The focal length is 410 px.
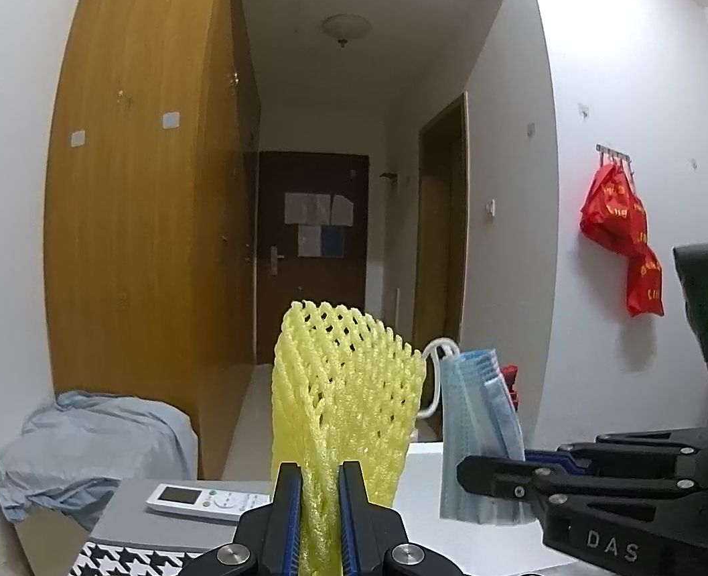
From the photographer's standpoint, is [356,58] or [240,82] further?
[356,58]

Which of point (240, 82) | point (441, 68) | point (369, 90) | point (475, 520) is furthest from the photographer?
point (369, 90)

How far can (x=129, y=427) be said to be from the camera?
1.093 metres

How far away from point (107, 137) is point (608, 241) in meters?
1.846

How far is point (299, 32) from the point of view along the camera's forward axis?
7.817 ft

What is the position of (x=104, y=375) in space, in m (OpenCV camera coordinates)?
(-0.895, 0.282, 1.266)

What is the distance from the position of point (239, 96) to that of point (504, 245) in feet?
5.582

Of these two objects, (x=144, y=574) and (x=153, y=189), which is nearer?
(x=144, y=574)

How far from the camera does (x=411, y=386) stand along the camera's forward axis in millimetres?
168

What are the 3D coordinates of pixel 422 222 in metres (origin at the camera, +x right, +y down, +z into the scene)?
(0.490, -0.471, 2.899)

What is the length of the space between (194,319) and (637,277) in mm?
1709

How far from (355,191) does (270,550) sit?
13.098 feet

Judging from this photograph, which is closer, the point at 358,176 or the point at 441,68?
the point at 441,68

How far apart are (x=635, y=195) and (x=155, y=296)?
6.082 feet

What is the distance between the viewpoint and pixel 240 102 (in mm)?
2295

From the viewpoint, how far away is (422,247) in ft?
9.554

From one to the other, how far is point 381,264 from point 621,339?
8.961ft

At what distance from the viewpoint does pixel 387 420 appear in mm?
146

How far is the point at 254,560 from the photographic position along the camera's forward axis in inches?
2.68

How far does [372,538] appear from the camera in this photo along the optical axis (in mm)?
77

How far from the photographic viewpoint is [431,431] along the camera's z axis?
8.151ft

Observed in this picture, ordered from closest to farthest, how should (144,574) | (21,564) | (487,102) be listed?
(144,574) < (21,564) < (487,102)

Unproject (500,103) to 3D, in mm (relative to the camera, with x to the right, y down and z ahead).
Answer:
(704, -912, 1770)
